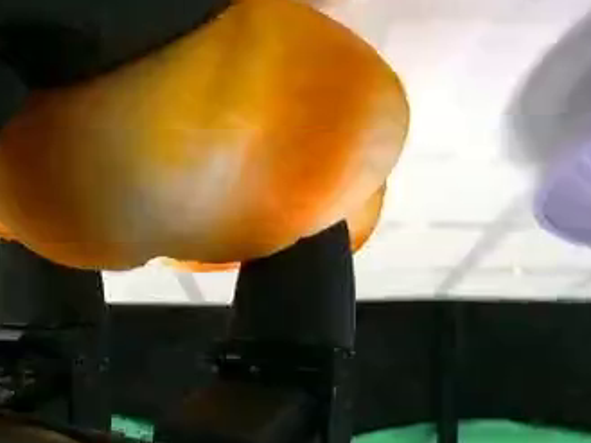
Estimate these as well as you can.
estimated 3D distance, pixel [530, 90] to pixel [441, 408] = 575 mm.
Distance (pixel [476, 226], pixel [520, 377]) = 542 mm.
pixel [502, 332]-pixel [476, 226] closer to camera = Pixel [476, 226].
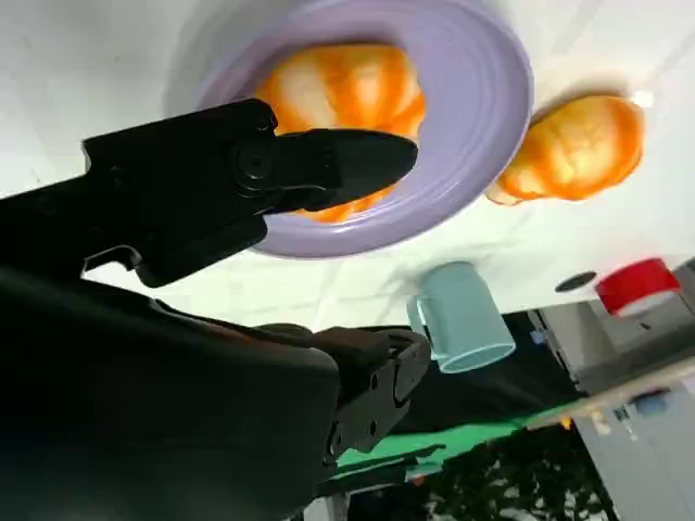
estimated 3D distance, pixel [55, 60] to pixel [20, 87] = 22 mm.
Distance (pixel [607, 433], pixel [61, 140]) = 2595 mm.
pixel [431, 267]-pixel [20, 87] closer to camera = Pixel [20, 87].
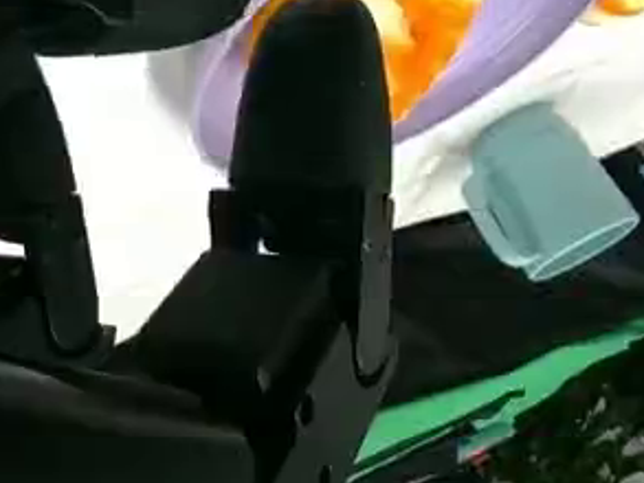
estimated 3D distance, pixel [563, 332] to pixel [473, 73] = 746 mm.
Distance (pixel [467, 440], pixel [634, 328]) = 455 mm.
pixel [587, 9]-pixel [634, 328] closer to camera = Pixel [587, 9].
